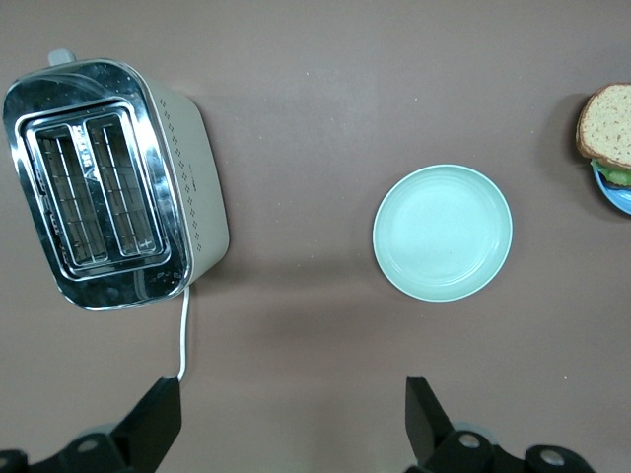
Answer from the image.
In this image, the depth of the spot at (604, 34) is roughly 0.52 m.
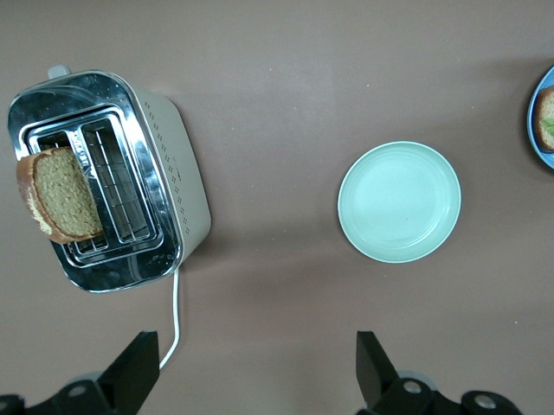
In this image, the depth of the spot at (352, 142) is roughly 0.55 m.
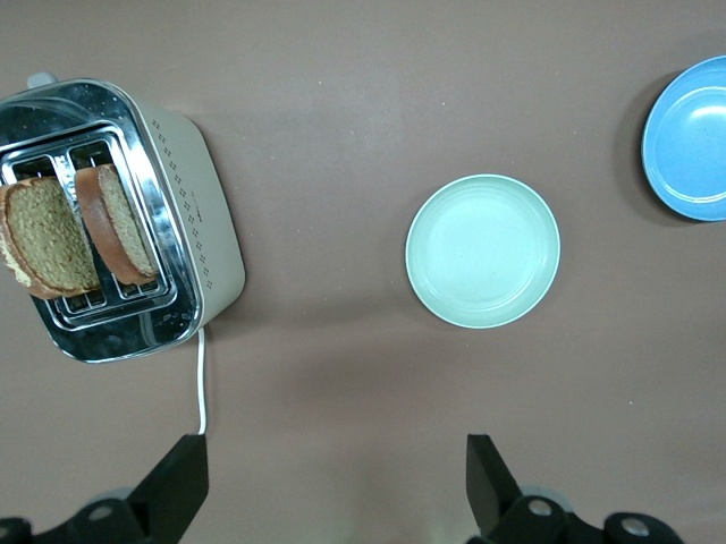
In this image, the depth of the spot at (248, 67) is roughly 0.54 m.
